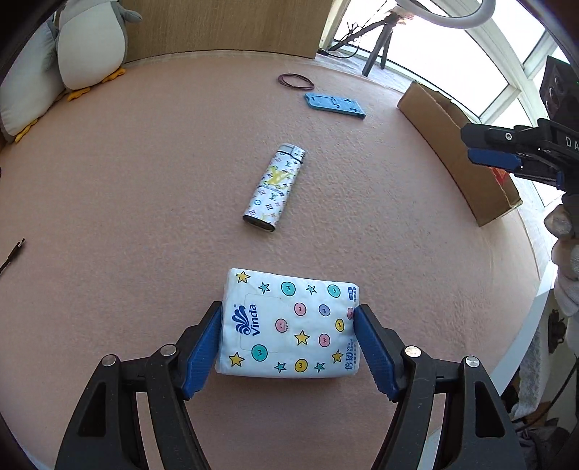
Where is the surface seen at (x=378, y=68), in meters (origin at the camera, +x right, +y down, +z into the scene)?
(0.235, -0.477, 0.422)

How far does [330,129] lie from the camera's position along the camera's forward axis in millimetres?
214

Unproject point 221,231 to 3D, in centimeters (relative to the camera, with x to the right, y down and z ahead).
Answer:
(-4.5, -1.0, 14.1)

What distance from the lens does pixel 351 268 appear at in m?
0.154

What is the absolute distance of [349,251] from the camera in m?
0.159

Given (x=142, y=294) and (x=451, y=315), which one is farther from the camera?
(x=451, y=315)

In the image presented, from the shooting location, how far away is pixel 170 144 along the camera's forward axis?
6.23 inches

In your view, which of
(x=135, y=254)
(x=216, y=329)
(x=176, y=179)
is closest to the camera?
(x=216, y=329)

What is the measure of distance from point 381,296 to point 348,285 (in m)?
0.049

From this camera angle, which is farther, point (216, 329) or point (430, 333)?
point (430, 333)

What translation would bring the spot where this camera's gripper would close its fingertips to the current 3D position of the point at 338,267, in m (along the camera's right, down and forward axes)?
(0.033, -0.020, 0.021)

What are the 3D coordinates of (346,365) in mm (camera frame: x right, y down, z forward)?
(29, 62, 102)

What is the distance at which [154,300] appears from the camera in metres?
0.112

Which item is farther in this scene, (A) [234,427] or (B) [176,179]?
(B) [176,179]

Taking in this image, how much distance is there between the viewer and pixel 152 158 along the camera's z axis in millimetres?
148

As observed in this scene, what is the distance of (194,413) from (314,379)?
76 mm

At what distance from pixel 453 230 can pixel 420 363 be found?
0.699 ft

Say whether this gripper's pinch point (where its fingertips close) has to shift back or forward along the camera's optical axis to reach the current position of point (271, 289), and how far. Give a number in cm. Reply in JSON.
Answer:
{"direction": "back", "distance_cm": 2.6}

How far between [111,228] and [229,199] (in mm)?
92

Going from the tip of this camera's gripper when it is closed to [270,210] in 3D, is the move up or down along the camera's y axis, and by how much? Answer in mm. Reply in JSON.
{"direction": "up", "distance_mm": 58}

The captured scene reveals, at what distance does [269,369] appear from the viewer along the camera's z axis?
0.297 feet

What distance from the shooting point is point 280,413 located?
0.342 ft

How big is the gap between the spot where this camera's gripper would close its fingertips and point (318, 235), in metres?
0.054

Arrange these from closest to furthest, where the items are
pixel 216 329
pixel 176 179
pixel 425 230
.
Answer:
pixel 216 329 → pixel 176 179 → pixel 425 230

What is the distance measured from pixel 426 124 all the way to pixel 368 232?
0.835 ft

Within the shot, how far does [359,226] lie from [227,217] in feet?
0.329

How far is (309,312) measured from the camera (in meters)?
0.106
